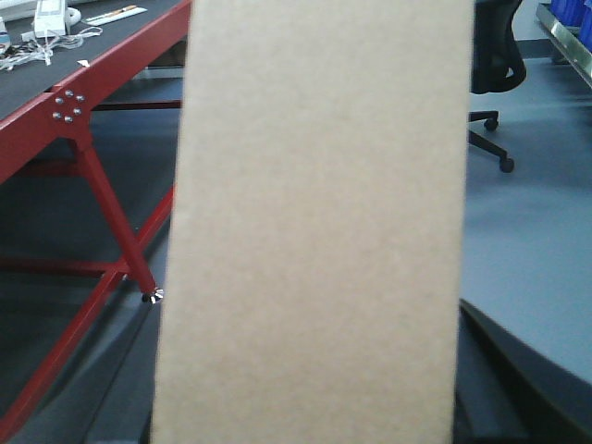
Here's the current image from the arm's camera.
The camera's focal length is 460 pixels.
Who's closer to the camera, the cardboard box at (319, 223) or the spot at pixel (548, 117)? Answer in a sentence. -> Between the cardboard box at (319, 223) and the spot at pixel (548, 117), the one that comes first in depth is the cardboard box at (319, 223).
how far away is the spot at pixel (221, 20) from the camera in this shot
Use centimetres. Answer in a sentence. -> The estimated depth of the spot at pixel (221, 20) from the camera is 7.9 cm.
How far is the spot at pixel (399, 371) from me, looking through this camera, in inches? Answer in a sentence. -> The spot at pixel (399, 371) is at a depth of 2.9 in.
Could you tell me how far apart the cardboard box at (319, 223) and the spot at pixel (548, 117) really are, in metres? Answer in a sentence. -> Going straight from the cardboard box at (319, 223) to the spot at pixel (548, 117) covers 2.421 m.
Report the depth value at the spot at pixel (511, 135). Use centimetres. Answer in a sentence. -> Measured from the camera, the spot at pixel (511, 135) is 203.0 cm away.
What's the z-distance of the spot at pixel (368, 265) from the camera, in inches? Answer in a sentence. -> From where the picture was taken, the spot at pixel (368, 265) is about 3.0 in away.
